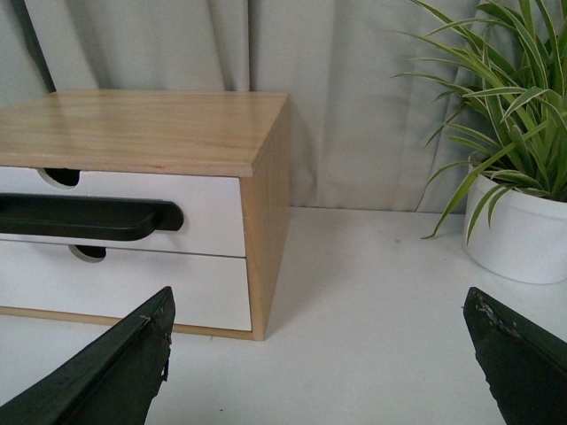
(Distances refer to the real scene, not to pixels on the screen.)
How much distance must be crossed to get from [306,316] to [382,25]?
1.268 ft

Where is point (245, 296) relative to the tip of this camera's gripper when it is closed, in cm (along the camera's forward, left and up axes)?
(24.6, 4.5, -5.6)

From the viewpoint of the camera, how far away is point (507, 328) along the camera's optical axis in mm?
82

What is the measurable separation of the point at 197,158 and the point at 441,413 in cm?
31.1

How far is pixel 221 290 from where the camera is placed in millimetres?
347

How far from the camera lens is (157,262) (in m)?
0.337

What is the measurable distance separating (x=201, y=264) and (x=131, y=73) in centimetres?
35.8

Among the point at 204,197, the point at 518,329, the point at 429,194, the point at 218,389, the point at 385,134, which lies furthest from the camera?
the point at 429,194

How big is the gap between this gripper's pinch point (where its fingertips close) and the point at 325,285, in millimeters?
372

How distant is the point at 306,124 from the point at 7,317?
461 millimetres

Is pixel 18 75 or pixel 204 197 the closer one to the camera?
pixel 204 197

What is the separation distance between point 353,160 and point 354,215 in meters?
0.098

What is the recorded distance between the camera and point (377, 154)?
1.829ft

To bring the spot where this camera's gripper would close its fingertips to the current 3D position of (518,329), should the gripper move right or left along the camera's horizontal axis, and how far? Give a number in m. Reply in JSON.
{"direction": "right", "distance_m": 0.046}

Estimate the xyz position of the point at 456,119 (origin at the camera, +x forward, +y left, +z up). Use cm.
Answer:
(49.2, -24.2, 13.7)

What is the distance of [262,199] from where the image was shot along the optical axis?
1.054 ft

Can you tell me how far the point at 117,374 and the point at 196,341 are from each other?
0.335 metres

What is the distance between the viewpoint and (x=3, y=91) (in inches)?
20.97

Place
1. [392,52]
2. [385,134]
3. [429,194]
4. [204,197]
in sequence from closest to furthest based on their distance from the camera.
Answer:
[204,197], [392,52], [385,134], [429,194]

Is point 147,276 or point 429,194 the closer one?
point 147,276

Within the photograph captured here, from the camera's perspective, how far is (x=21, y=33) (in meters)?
0.488

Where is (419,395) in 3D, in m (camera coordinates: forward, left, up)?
(0.333, -0.129, -0.170)

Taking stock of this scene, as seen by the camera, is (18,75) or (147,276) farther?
(18,75)

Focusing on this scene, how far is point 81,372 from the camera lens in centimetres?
6.7

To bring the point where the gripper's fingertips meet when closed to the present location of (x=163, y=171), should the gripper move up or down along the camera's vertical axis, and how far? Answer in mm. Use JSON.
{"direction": "up", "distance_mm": 59}

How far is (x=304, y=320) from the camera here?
16.18 inches

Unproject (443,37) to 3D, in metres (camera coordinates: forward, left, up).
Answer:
(0.447, -0.204, 0.229)
